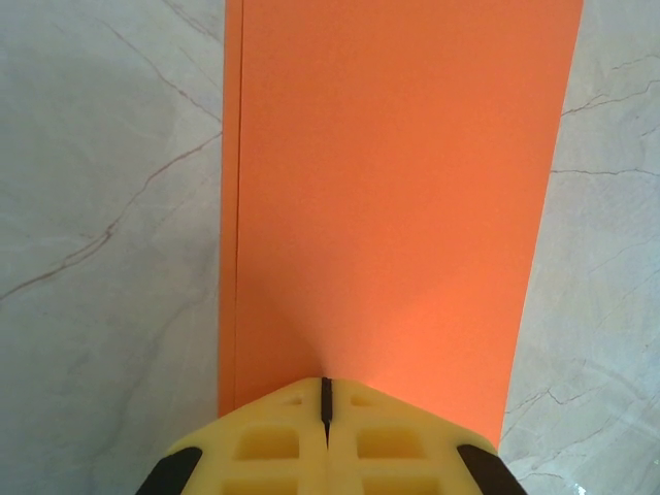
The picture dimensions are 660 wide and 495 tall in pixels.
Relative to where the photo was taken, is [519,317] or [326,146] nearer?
[326,146]

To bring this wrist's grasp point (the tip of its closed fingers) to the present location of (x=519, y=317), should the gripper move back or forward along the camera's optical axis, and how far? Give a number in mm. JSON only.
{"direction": "forward", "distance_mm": 36}

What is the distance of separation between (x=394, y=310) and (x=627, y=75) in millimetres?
111

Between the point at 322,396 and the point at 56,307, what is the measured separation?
0.161 feet

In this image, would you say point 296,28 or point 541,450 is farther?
point 541,450

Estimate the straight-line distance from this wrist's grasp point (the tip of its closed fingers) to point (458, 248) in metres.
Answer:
0.051

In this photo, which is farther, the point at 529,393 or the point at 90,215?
the point at 529,393

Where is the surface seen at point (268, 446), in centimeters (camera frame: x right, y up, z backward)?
(-1.0, -3.5, -7.1)

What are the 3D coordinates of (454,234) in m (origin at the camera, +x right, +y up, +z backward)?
(0.034, 0.004, -0.104)

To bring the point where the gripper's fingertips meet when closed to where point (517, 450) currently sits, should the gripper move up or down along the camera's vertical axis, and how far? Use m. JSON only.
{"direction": "down", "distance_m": 0.040}

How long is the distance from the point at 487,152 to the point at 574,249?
0.197ft

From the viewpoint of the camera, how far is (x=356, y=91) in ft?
0.265

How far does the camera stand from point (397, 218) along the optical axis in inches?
3.68

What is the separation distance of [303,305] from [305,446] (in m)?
0.030

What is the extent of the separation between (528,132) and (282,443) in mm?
100

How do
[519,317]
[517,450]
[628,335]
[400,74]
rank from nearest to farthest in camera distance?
[400,74] → [519,317] → [517,450] → [628,335]

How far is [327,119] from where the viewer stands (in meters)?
0.079

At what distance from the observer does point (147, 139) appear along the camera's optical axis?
65mm

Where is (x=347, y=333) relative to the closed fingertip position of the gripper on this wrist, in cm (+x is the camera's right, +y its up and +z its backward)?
(0.4, 1.6, -0.1)

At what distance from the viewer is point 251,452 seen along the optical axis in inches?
2.77

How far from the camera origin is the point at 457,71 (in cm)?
9.3

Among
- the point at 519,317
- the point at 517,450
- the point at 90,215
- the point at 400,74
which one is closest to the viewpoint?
the point at 90,215

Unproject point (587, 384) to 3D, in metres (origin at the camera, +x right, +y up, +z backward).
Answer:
(0.109, -0.056, -0.167)

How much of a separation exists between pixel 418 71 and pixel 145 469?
9.8 cm

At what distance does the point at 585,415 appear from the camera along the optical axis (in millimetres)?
172

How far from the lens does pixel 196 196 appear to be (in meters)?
0.070

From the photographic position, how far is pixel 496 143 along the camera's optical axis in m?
0.105
